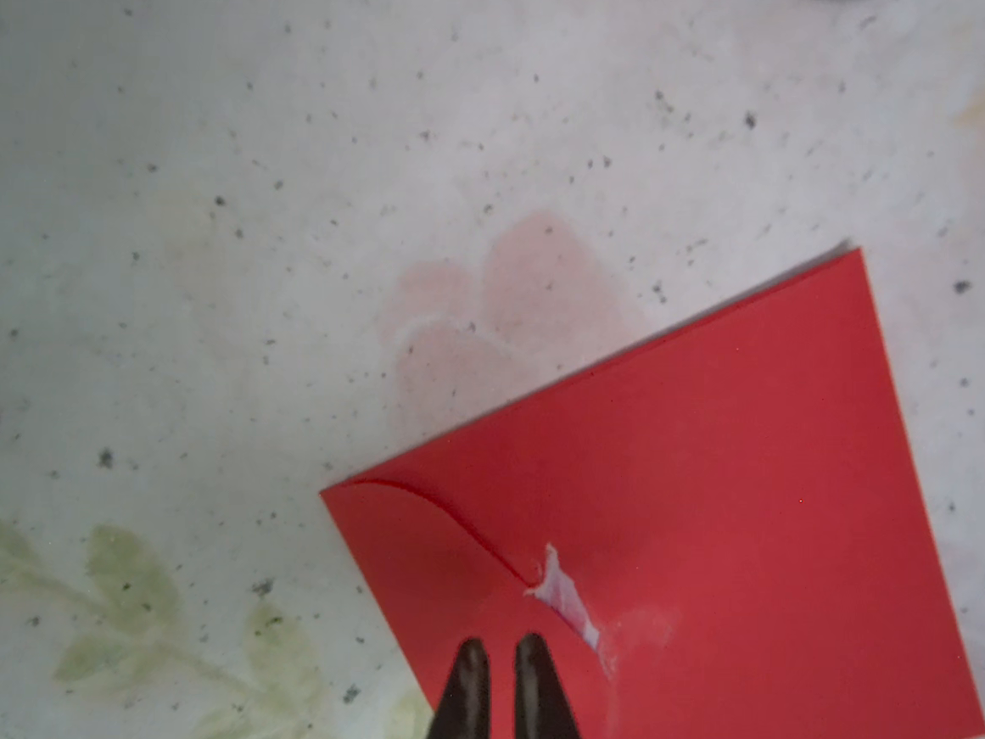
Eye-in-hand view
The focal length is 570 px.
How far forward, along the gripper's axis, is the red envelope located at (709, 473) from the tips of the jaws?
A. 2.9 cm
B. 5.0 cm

A

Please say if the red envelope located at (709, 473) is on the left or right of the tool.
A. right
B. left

A

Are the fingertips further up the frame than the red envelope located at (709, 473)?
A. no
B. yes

A

